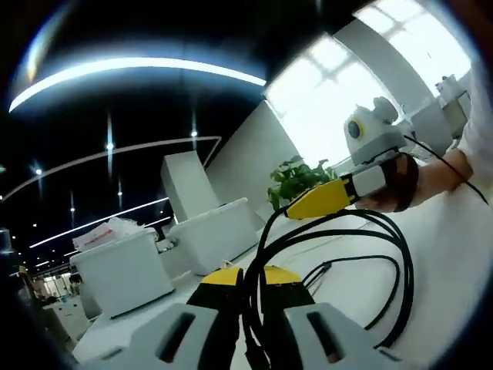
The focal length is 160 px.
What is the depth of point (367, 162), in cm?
16.4
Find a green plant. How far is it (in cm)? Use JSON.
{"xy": [295, 177], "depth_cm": 89.7}
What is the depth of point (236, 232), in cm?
73.0
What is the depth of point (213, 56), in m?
1.677
